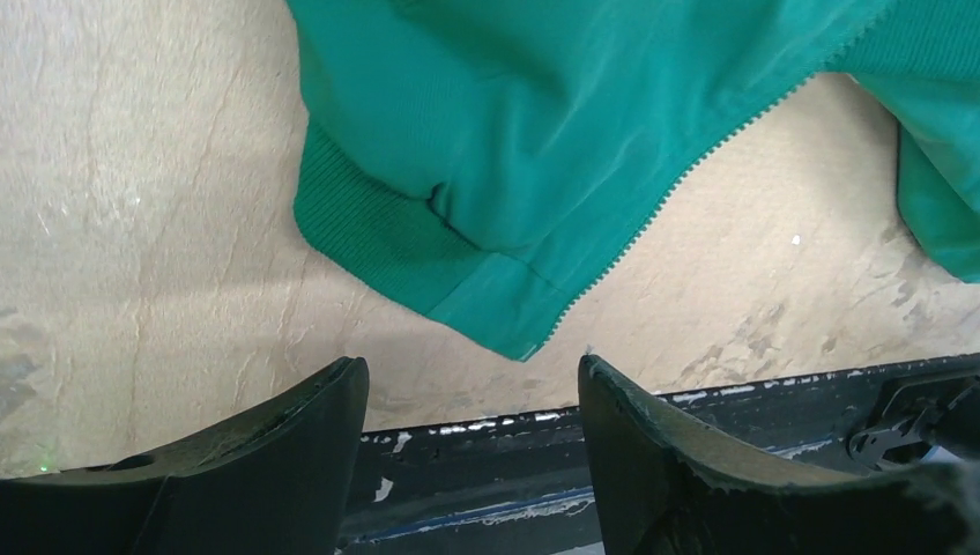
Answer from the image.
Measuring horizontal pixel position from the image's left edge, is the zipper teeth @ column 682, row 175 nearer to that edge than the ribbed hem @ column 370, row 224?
no
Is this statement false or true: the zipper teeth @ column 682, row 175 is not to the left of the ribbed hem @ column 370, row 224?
true
